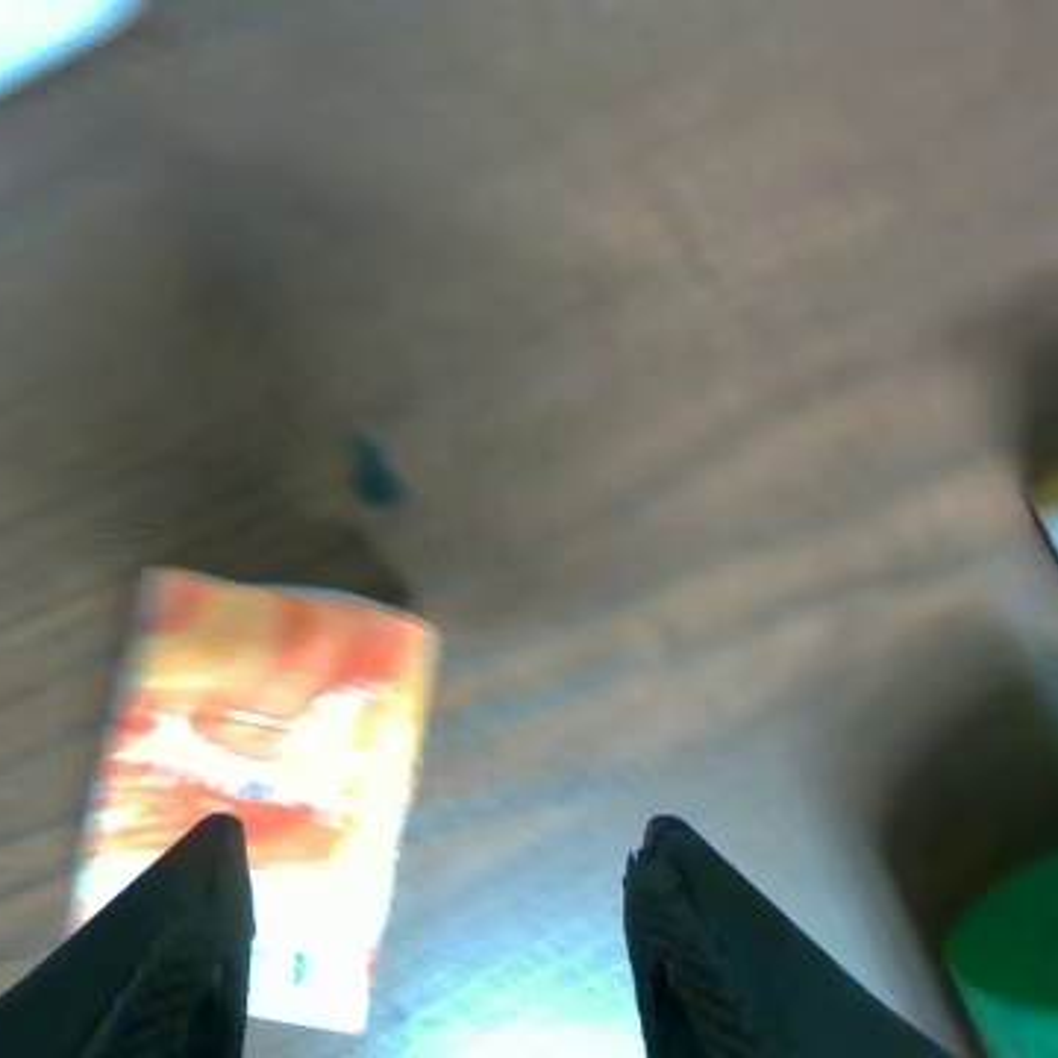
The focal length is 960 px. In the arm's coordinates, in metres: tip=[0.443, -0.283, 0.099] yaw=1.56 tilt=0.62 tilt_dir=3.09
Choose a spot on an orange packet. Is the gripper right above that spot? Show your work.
Orange packet: at (283, 674)
Going straight down, the gripper lands at: (411, 787)
Gap right in the picture ≈ -0.023 m
Gap up in the picture ≈ 0.020 m
Picture right, in the arm's axes = (cos(yaw), sin(yaw)) = (cos(1.56), sin(1.56)) = (0.011, 1.000)
Picture up, in the arm's axes = (-sin(yaw), cos(yaw)) = (-1.000, 0.011)
Move = gap right * picture right + gap up * picture up = -0.023 * (0.011, 1.000) + 0.020 * (-1.000, 0.011) = (-0.020, -0.023) m
Goal = tip + move = (0.443, -0.283) + (-0.020, -0.023) = (0.423, -0.306) m
Length of the move = sqrt((-0.020)^2 + (-0.023)^2) = 0.030 m
Lined up (within 0.02 m)? 0.030 >= 0.02, so no
